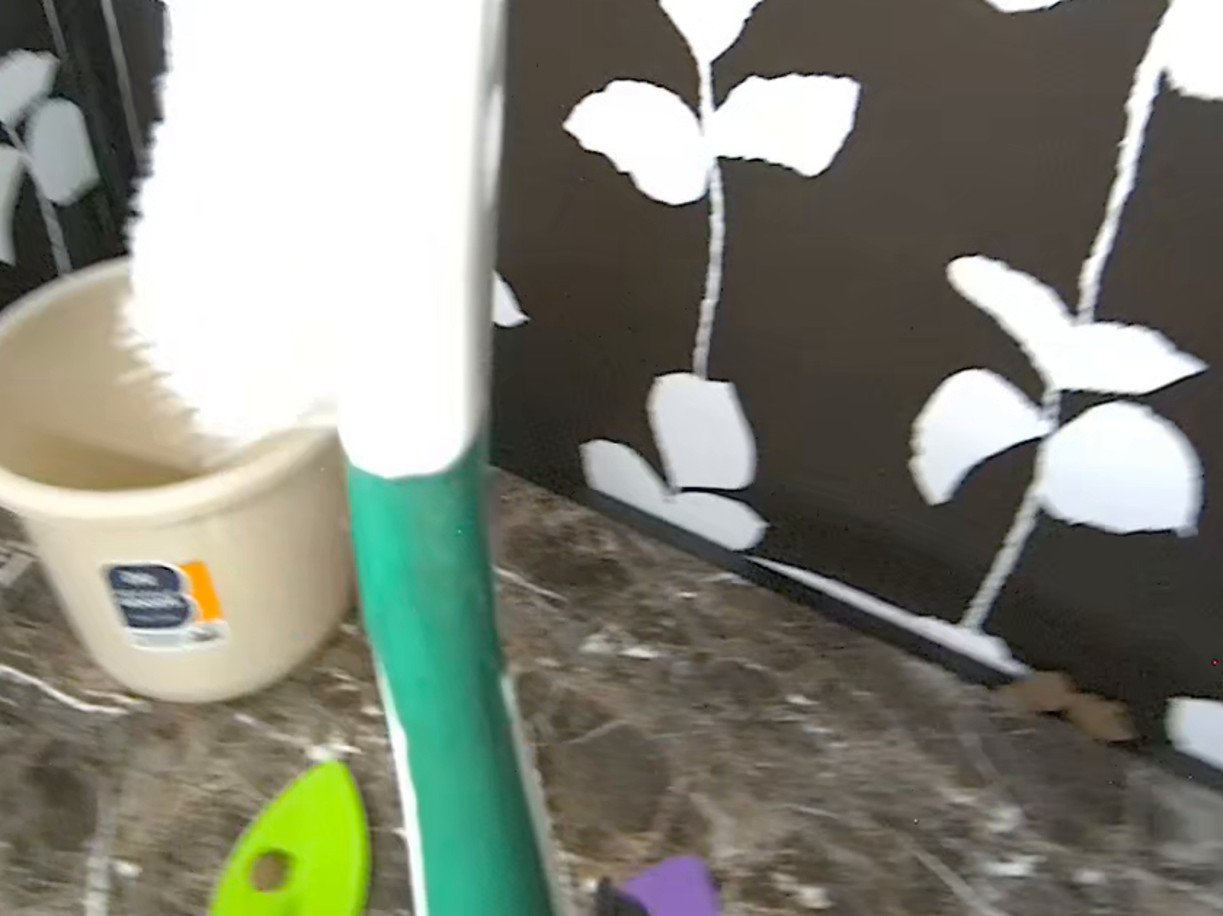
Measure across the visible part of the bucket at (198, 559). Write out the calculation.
Actual size ~ 24.6 cm
Opposite edges: (32, 294), (298, 663)
Size in pixels = sqrt((298 - 32)**2 + (663 - 294)**2) = 455 px
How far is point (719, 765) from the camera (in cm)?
54.4
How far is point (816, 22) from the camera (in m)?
0.493
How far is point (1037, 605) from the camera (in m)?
0.587
